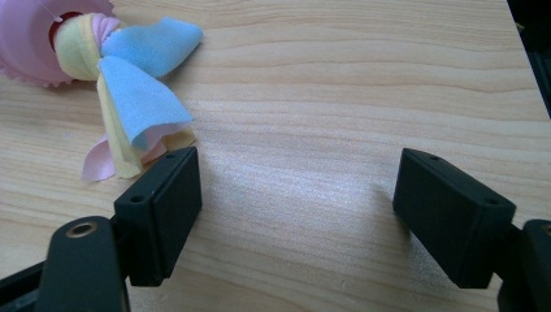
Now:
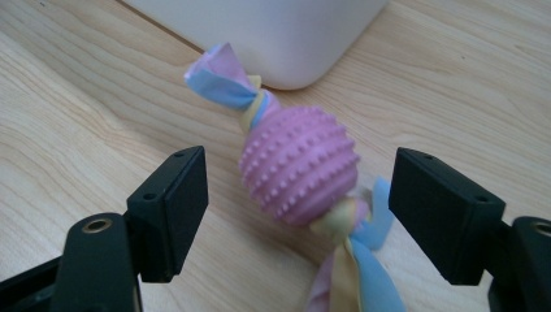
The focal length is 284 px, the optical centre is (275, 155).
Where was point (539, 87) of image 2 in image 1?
out of view
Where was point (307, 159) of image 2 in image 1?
out of view
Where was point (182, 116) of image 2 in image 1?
out of view
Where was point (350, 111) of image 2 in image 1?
out of view
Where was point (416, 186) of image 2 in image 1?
on the gripper
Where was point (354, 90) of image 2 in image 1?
out of view
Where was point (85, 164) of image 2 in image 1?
out of view
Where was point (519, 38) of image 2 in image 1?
out of view
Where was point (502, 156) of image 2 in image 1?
out of view
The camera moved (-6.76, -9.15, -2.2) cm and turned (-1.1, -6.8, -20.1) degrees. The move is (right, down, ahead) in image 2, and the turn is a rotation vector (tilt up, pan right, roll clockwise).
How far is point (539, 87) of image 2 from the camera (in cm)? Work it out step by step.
Same point in image 1: out of view, so can't triangulate
Depth ~ 21.3 cm
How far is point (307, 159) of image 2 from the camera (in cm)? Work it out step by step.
Same point in image 1: out of view, so can't triangulate
Depth ~ 11.4 cm
